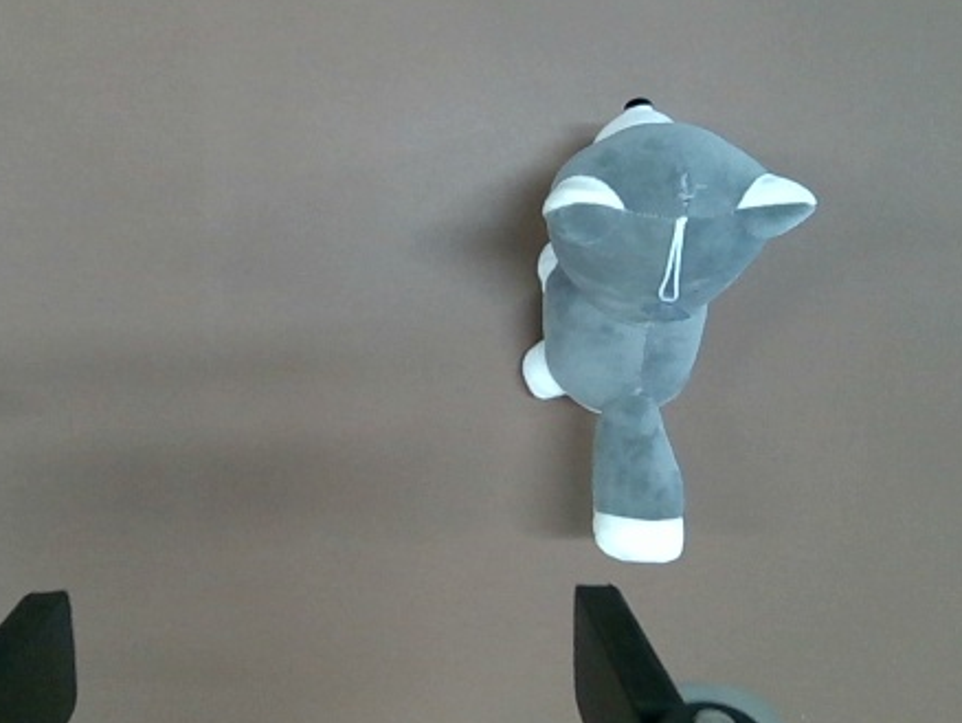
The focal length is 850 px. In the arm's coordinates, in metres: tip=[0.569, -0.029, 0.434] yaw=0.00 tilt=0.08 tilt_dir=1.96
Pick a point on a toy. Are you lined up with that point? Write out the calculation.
Toy: at (662, 212)
Where the gripper would land: (379, 349)
Error right in the image ≈ 0.151 m
Error up in the image ≈ 0.086 m
Image right, in the arm's axes = (cos(yaw), sin(yaw)) = (cos(0.00), sin(0.00)) = (1.000, 0.000)
Image up, in the arm's axes = (-sin(yaw), cos(yaw)) = (0.000, 1.000)
Move = error right · image right + error up · image up = 0.151 · (1.000, 0.000) + 0.086 · (0.000, 1.000) = (0.151, 0.086) m
Target = tip + move = (0.569, -0.029) + (0.151, 0.086) = (0.720, 0.057) m
Length of the move = √(0.151² + 0.086²) = 0.174 m
Lined up (within 0.02 m)? 0.174 ≥ 0.02, so no
